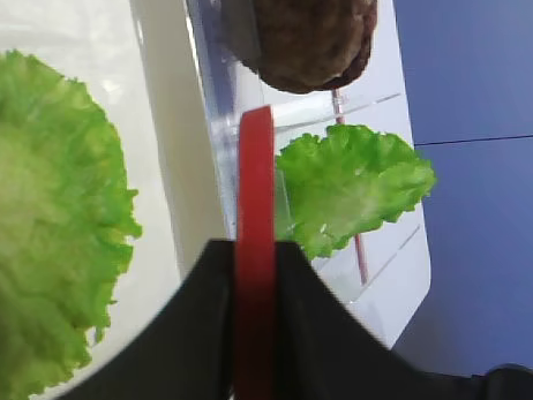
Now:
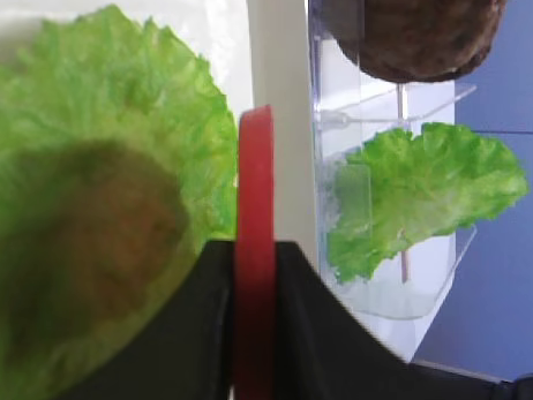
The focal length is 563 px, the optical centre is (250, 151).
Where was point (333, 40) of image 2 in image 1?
[239, 62]
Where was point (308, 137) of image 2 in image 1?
[207, 145]
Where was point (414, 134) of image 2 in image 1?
[320, 137]
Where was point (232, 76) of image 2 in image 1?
[127, 95]
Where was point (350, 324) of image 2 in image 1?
on the gripper
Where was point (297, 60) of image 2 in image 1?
[188, 79]
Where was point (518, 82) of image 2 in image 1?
[485, 91]
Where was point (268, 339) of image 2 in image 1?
on the gripper
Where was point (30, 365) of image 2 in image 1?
out of view
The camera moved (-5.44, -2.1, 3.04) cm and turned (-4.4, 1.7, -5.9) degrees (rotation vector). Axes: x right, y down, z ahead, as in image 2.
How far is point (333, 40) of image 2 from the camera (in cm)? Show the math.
Same point in image 1: (239, 62)
Lens distortion: small
Without the rotation = (239, 62) rotated by (4.4, -1.7, 5.9) degrees = (234, 15)
Parallax in x = 234 − 333 = -99 px
Pixels from centre = 234 − 250 = -16 px
Depth = (focal length × move right − pixels from centre × move ahead) / parallax = (563 × (-5.44) − (-16) × 3.04) / (-99) = (-3062.72 − (-48.64)) / (-99) = -3014.08 / (-99) = 30.4 cm
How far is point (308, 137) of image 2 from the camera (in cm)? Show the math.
Same point in image 1: (207, 145)
Lens distortion: small
Without the rotation = (207, 145) rotated by (4.4, -1.7, 5.9) degrees = (193, 96)
Parallax in x = 193 − 308 = -115 px
Pixels from centre = 193 − 250 = -57 px
Depth = (focal length × move right − pixels from centre × move ahead) / parallax = (563 × (-5.44) − (-57) × 3.04) / (-115) = (-3062.72 − (-173.28)) / (-115) = -2889.44 / (-115) = 25.1 cm
